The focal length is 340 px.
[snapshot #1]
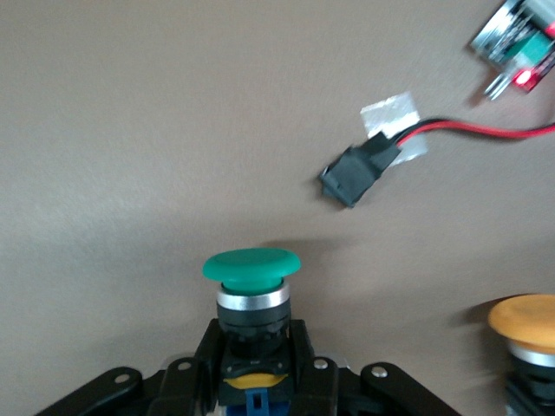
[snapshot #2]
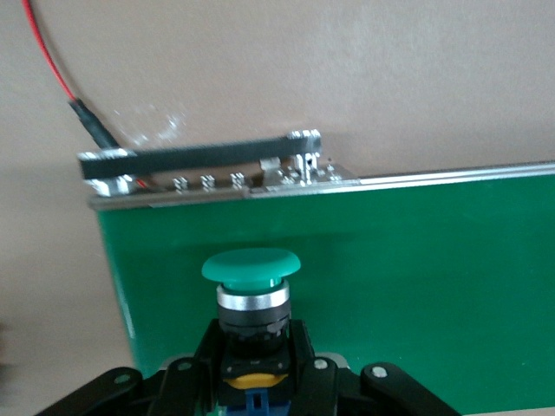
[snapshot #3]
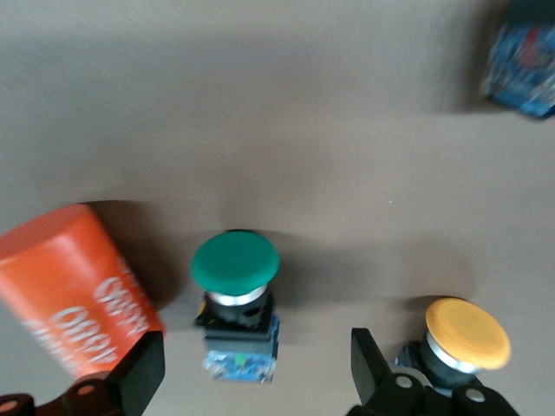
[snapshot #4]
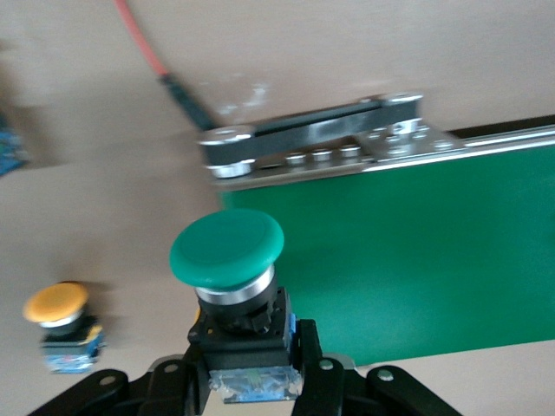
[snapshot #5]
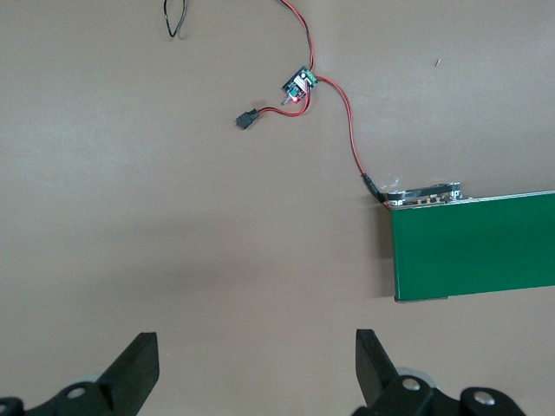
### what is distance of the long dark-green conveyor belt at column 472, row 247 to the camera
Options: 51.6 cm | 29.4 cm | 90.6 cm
51.6 cm

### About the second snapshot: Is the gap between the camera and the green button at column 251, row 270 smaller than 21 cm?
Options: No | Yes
Yes

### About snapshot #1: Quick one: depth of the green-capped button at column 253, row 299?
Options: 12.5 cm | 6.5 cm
12.5 cm

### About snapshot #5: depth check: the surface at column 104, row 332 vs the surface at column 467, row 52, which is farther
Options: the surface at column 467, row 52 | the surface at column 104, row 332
the surface at column 104, row 332

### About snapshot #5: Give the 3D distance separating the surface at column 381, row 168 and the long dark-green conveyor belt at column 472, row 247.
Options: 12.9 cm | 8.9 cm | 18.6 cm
18.6 cm

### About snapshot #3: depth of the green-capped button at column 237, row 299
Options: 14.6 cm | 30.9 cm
14.6 cm

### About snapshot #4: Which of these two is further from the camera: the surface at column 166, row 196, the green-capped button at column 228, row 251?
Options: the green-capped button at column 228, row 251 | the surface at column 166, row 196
the surface at column 166, row 196

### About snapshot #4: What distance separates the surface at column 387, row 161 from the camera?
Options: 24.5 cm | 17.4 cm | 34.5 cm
17.4 cm

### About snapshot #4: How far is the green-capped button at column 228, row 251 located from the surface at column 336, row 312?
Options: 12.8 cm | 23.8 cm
12.8 cm

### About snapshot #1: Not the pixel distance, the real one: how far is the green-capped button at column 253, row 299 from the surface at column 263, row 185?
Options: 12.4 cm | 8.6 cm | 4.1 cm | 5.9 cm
5.9 cm

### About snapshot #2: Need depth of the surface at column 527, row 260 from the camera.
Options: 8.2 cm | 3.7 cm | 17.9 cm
17.9 cm

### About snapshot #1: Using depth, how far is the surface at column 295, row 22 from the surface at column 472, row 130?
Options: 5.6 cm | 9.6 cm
9.6 cm

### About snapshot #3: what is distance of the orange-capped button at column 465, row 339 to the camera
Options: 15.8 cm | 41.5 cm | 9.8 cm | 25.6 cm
15.8 cm

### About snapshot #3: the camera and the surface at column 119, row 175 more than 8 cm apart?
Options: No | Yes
Yes

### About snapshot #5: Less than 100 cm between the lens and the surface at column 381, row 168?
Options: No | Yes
Yes

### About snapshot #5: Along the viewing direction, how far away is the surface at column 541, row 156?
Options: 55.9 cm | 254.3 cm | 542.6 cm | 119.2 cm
55.9 cm

